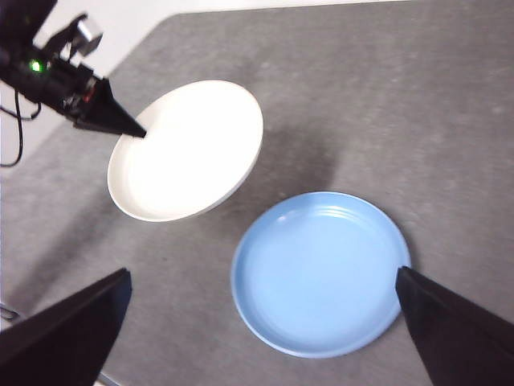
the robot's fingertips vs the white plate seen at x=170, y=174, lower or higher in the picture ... lower
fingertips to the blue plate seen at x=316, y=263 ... 0.32 meters
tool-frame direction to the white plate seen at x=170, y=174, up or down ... down
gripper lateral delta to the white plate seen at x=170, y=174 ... left 0.11 meters
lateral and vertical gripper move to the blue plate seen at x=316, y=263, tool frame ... right 0.06 meters, down 0.16 meters
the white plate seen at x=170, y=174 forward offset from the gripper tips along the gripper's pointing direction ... 0.31 meters
